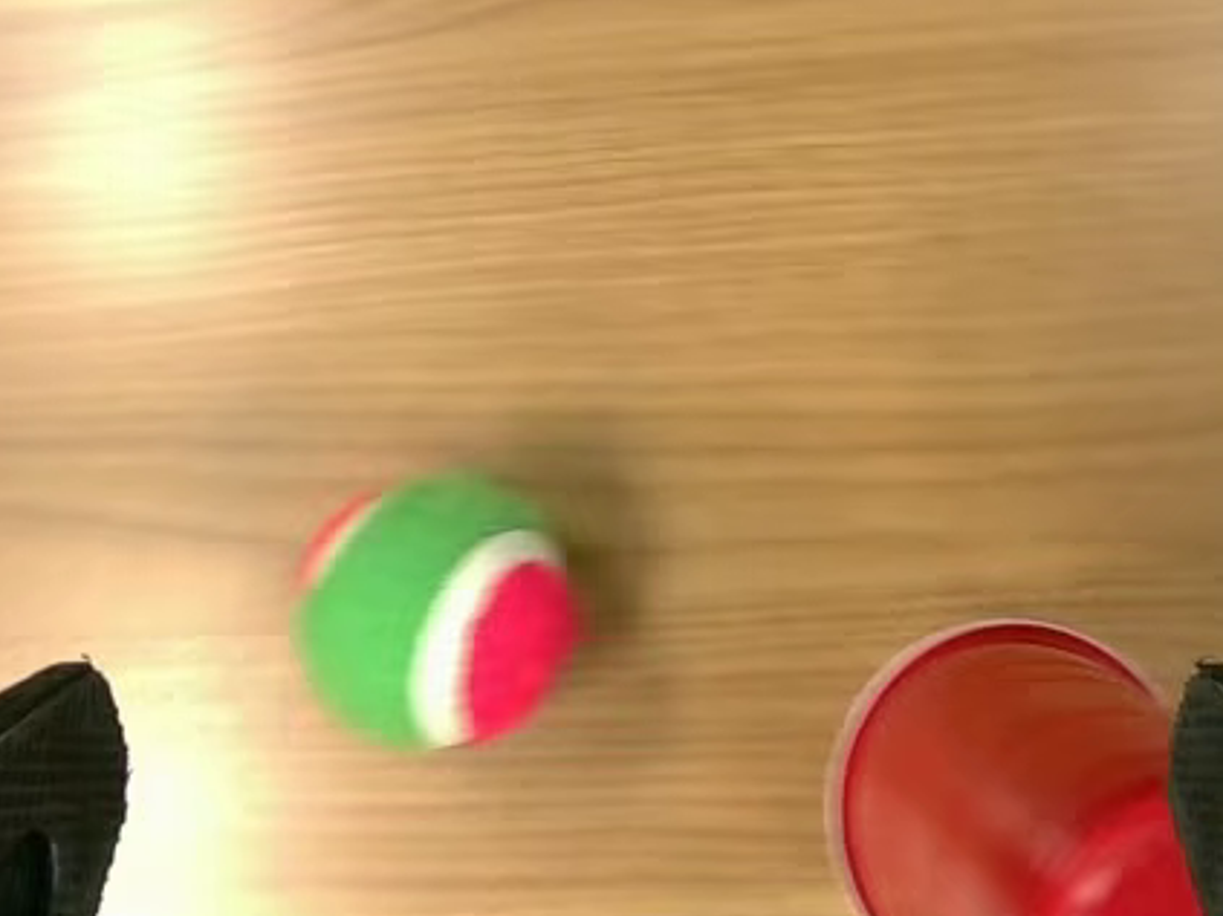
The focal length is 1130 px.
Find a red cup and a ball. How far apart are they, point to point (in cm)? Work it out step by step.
Red cup: at (1010, 859), depth ≈ 20.1 cm
Ball: at (438, 628), depth ≈ 24.5 cm
Gap across the image ≈ 11.5 cm
Depth gap = 24.5 − 20.1 = 4.4 cm
Distance = √(gap across the image² + depth gap²) = √(11.5² + 4.4²) = 12.3 cm
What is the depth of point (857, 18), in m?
0.33
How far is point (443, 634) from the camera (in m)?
0.24
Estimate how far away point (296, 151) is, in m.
0.33
